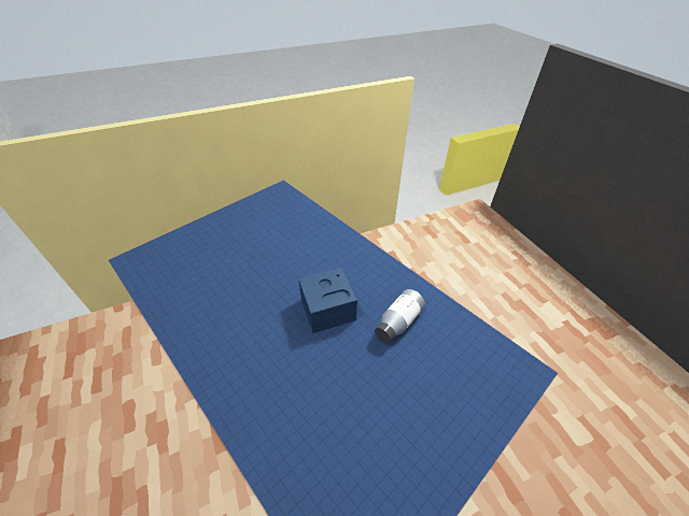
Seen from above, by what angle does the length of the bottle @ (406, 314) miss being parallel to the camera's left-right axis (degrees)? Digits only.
50
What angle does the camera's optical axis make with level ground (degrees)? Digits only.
45
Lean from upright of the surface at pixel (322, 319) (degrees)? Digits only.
0
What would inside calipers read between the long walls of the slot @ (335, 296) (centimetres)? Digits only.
2.3
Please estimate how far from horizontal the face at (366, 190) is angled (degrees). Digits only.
90
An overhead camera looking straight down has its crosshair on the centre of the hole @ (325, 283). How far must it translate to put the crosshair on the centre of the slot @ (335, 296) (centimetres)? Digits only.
3.2
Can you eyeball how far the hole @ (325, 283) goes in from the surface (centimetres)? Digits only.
0.4
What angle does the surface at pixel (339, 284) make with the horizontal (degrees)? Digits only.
2
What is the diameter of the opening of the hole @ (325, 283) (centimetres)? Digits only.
2.1
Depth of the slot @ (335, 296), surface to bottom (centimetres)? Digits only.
0.4
